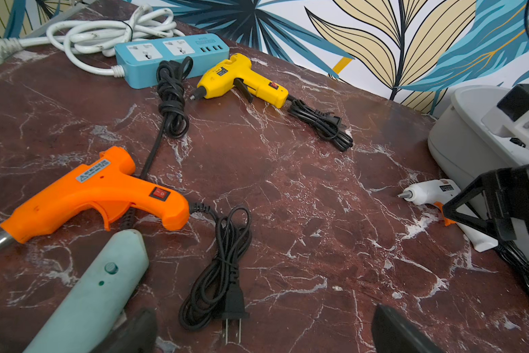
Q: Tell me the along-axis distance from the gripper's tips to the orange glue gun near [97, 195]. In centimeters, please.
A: 10.7
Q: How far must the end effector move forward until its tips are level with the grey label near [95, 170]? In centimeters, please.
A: 12.7
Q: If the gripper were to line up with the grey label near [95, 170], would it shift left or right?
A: left
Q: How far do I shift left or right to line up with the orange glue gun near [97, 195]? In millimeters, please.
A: left: 141
